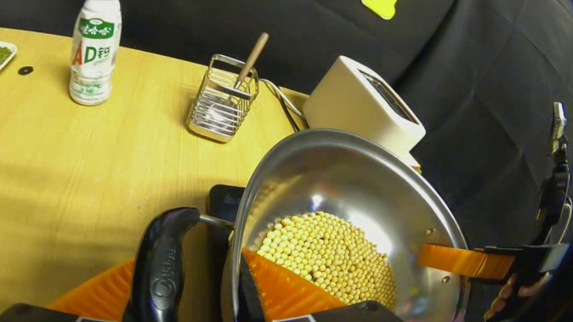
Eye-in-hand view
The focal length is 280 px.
Depth estimate for the spot at (31, 229), please. In millimetres, please.
I'd estimate 168 mm.
How far back from the spot at (117, 248) is the spot at (403, 134) along the optical axis in millimetres?
About 181 mm further away.
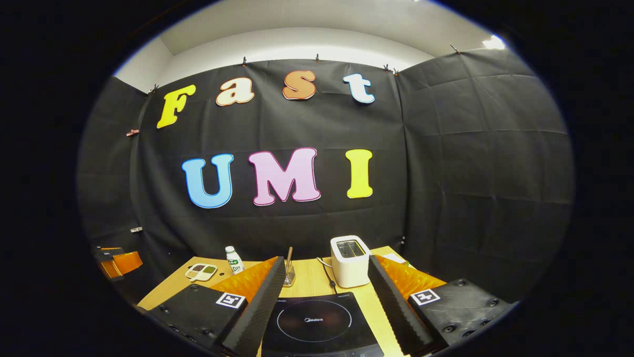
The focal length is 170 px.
Depth estimate for the spot at (435, 130), please. In millimetres, please.
I'd estimate 865 mm.
How far back from the spot at (358, 281) is the spot at (345, 99) along the optical axis in millimetres?
About 526 mm further away.
